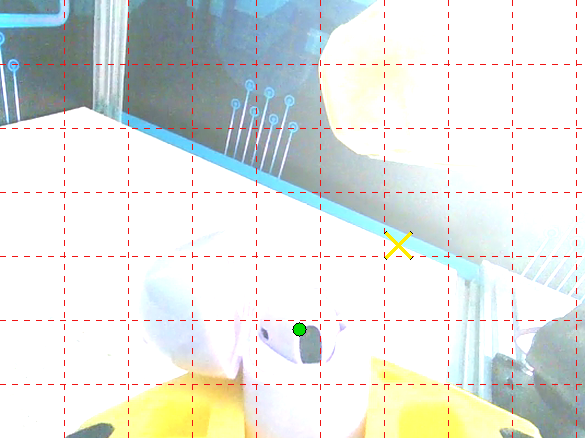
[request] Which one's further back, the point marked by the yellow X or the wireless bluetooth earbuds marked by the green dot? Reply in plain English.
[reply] the point marked by the yellow X
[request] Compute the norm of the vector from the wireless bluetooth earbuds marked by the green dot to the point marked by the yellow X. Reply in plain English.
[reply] Roughly 606 mm.
